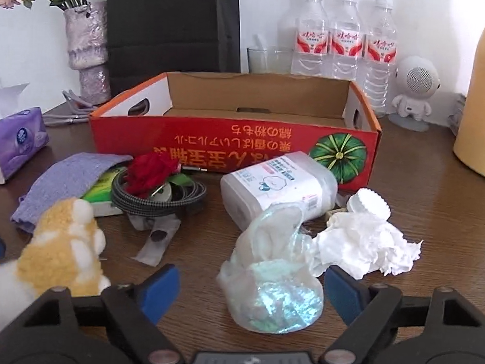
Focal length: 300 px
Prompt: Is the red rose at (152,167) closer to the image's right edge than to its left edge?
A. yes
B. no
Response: B.

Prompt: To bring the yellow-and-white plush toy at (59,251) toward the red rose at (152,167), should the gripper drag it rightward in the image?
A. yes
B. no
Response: A.

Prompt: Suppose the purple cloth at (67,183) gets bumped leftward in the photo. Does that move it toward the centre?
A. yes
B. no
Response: B.

